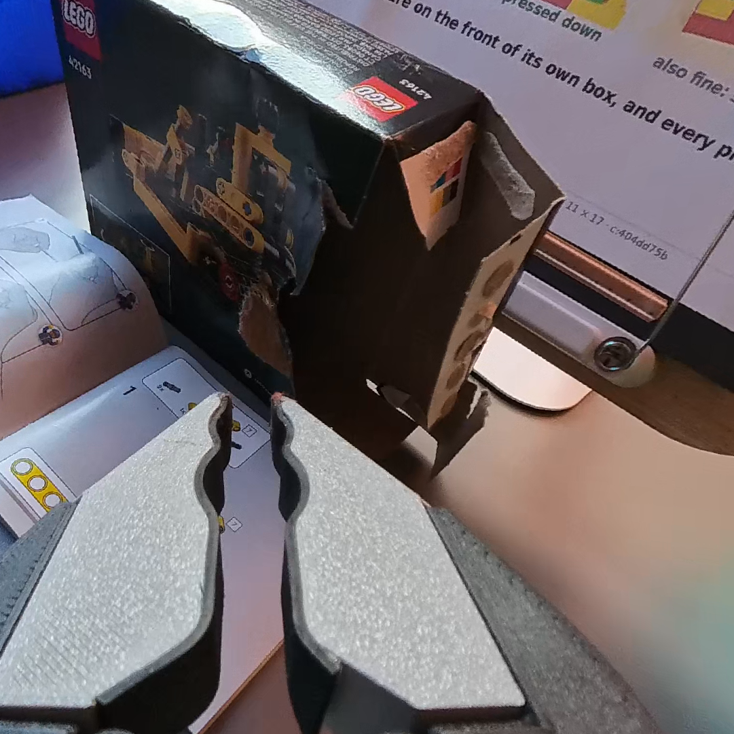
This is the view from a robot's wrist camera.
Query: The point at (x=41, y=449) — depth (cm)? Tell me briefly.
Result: I'd say 17.2 centimetres.
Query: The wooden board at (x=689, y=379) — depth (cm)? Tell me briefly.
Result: I'd say 21.5 centimetres.
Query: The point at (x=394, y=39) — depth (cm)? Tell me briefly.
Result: I'd say 23.8 centimetres.
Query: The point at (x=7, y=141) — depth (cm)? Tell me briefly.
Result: I'd say 30.9 centimetres.
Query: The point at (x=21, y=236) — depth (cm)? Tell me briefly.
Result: I'd say 22.1 centimetres.
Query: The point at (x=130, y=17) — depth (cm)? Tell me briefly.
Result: I'd say 17.0 centimetres.
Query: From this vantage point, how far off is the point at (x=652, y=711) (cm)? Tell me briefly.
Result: I'd say 19.2 centimetres.
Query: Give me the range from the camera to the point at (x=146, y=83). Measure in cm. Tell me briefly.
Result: Somewhere near 18.1 centimetres.
